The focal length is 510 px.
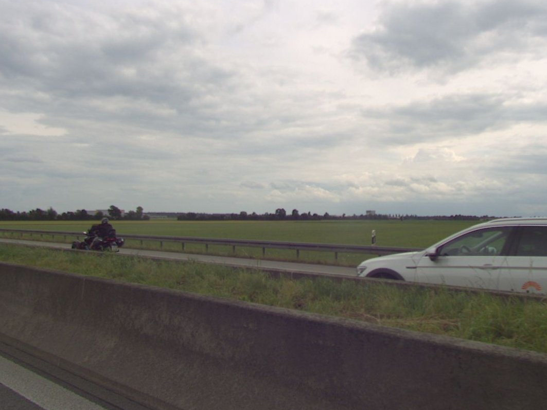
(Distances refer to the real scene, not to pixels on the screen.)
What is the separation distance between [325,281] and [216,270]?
4.27m

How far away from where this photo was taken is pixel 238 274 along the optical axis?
1505 centimetres

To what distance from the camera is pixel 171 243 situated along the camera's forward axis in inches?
1054

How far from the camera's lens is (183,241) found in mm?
26274

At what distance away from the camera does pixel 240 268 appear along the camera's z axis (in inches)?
698

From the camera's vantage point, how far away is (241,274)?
15.1 m

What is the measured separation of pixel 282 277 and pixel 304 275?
84 centimetres

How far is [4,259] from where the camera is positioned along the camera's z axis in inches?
330

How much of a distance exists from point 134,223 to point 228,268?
4747mm

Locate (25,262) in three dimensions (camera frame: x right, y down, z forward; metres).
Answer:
(-3.81, 0.84, 8.12)

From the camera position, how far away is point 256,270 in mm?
16940

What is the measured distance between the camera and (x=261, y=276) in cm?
1466

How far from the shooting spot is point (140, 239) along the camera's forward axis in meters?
19.9

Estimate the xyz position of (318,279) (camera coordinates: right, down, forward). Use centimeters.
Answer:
(127, 197, 1412)

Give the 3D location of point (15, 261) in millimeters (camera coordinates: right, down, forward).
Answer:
(-4082, 856, 8342)
